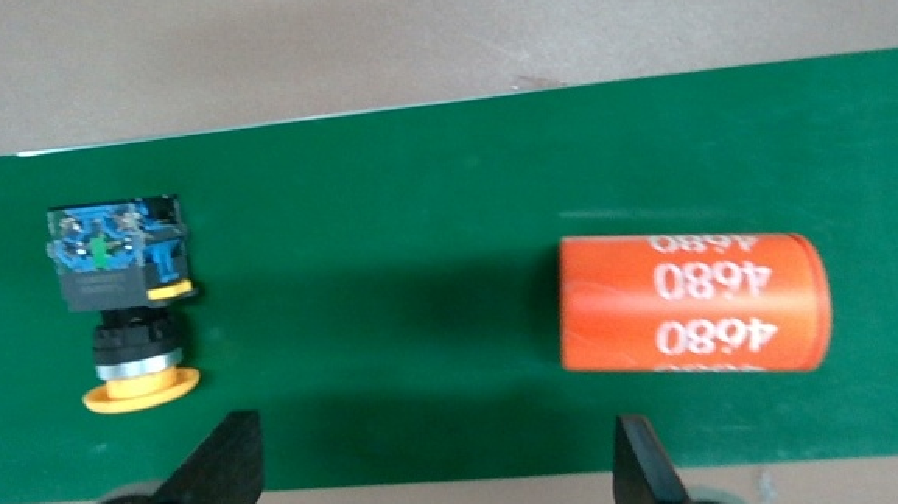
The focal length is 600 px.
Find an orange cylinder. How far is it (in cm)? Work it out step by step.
Pixel: (713, 302)
Edges: (561, 303), (830, 303)
Span in pixels = 830 - 561 = 269 px
Real span: about 8.4 cm
Depth = focal length * real span / span in pixels = 600 * 8.4 / 269 = 18.7 cm
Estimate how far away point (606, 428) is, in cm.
22.8
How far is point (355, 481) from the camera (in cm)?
23.8
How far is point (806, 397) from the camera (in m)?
0.220
